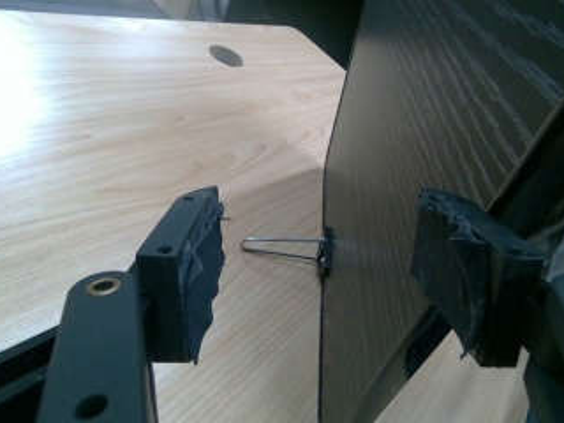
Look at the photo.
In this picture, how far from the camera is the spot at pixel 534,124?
Somewhere near 7.0 centimetres.
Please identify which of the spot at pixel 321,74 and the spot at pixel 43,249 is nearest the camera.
The spot at pixel 43,249 is in front.
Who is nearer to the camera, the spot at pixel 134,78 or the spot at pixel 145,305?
Looks like the spot at pixel 145,305.
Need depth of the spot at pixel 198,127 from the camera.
Its depth is about 38.5 centimetres.
